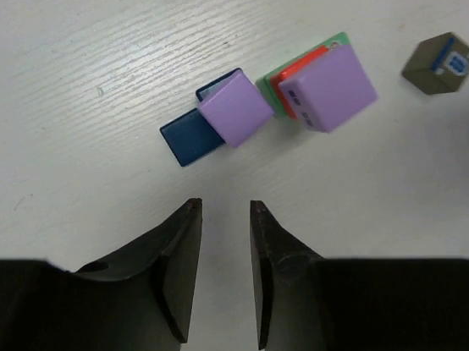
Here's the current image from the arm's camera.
(1) Suppose someone mistakenly exchanged the positions of the dark grey block at column 439, row 63 and the purple block at column 236, row 108. Would the purple block at column 236, row 108 end up on the left or right of the dark grey block at column 439, row 63 from this camera's view?
Solution: Right.
(2) On which side should I place a label so it sits over the dark grey block at column 439, row 63, left or right?
Solution: Right.
